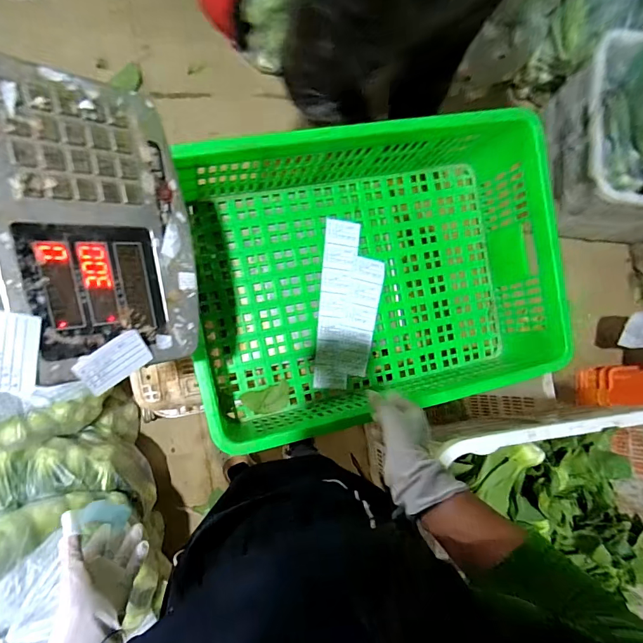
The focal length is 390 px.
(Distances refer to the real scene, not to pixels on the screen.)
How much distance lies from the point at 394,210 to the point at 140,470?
907mm

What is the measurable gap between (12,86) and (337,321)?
507 mm

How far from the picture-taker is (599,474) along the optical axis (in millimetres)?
888

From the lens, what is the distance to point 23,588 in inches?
23.64

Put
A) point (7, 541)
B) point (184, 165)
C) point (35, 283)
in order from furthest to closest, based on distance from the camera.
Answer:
point (7, 541)
point (184, 165)
point (35, 283)

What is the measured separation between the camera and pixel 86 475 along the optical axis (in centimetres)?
81.9

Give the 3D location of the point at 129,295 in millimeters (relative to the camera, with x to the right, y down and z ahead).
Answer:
(-177, -21, 351)

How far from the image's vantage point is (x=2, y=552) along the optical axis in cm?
64.0

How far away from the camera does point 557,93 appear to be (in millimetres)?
1467

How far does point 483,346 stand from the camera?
0.788 metres

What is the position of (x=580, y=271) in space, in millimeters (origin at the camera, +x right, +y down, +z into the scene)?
(1086, -191, 1788)

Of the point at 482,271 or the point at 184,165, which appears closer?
the point at 184,165

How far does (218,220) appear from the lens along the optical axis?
65.8cm

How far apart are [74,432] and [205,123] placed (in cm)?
110.2

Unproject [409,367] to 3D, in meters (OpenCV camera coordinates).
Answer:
(0.162, 0.092, 0.741)

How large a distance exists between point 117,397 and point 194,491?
38.1cm

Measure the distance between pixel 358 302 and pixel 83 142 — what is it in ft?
1.562

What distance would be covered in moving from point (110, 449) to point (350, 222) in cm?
78.5

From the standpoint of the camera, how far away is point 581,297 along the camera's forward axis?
1.786m

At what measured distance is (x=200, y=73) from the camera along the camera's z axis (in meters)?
1.368

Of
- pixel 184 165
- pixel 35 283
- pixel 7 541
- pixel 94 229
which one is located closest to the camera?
pixel 35 283

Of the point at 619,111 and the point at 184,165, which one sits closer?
the point at 184,165
